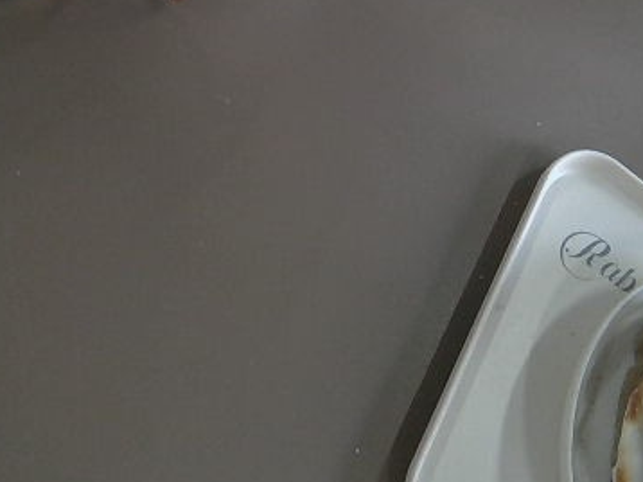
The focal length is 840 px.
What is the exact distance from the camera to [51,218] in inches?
12.97

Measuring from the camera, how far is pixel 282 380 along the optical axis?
0.35 m

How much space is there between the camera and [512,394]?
381 mm

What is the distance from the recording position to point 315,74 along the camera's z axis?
0.38 m

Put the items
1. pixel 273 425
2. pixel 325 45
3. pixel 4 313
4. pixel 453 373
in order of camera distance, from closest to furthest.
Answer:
pixel 4 313, pixel 273 425, pixel 453 373, pixel 325 45

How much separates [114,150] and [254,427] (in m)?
0.12

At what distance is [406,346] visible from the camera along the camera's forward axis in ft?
1.21

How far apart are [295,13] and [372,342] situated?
0.507 ft

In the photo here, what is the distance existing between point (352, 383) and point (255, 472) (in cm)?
5.5

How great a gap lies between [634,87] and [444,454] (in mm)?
233

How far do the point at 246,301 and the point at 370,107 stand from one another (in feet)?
0.36

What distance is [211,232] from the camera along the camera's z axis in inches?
13.79

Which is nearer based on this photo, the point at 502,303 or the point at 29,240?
the point at 29,240

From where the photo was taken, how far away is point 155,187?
0.35 meters

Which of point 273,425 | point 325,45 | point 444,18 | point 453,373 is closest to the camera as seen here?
point 273,425

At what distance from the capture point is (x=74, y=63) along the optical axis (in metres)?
0.34

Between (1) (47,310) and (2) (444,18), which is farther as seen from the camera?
(2) (444,18)

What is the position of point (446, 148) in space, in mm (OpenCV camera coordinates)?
(60, -45, 399)

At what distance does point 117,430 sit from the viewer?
321mm

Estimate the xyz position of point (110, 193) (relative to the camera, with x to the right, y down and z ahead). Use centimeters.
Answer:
(-8.4, -1.9, 33.9)

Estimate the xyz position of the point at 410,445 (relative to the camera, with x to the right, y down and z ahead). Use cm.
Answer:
(3.9, 8.8, 36.0)

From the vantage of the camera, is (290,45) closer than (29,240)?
No

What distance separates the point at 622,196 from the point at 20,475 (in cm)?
30.8
